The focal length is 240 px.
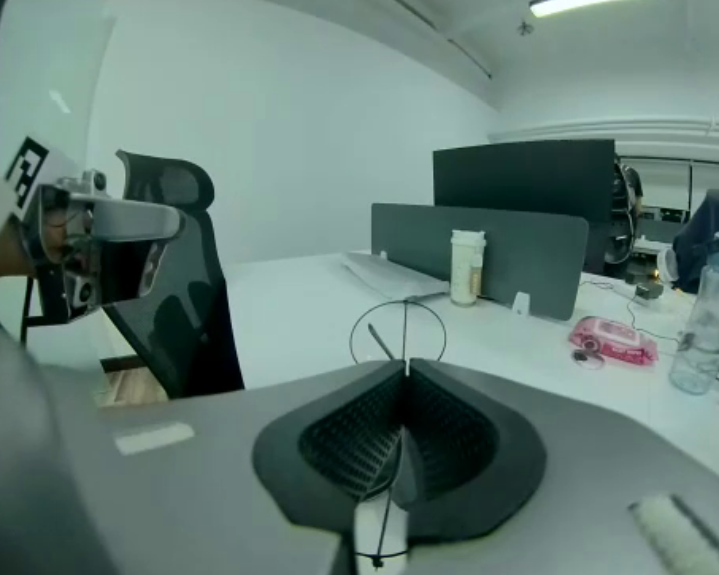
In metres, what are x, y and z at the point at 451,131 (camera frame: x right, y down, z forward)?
(0.983, -1.730, 2.146)

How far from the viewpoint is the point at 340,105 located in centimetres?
154.3

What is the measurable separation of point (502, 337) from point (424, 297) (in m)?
0.256

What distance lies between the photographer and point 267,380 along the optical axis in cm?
36.4

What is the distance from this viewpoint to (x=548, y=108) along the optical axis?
73.33 inches

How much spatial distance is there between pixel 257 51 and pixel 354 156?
42.29 inches

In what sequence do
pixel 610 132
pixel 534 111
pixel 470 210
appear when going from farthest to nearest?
pixel 534 111
pixel 610 132
pixel 470 210

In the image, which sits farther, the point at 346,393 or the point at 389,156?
the point at 389,156

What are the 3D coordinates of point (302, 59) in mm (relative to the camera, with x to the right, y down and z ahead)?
(-518, -1643, 1304)

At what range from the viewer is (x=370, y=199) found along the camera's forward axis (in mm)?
1873

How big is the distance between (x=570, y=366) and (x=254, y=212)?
1708 mm

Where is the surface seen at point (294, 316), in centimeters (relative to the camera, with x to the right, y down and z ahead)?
(-15.1, 6.9, 56.6)

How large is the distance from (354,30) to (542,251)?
7.899ft

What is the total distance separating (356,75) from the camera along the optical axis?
1.525 metres

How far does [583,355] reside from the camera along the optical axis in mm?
326

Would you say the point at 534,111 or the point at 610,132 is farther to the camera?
the point at 534,111

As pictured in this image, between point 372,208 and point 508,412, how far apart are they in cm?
98.4

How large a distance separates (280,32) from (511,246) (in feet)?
6.954

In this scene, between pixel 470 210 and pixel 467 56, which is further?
pixel 467 56

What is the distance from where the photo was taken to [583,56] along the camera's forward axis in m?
1.195

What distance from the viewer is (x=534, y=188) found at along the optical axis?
51.8 cm

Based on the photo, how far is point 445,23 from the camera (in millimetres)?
1698

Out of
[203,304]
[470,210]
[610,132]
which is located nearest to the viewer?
[470,210]
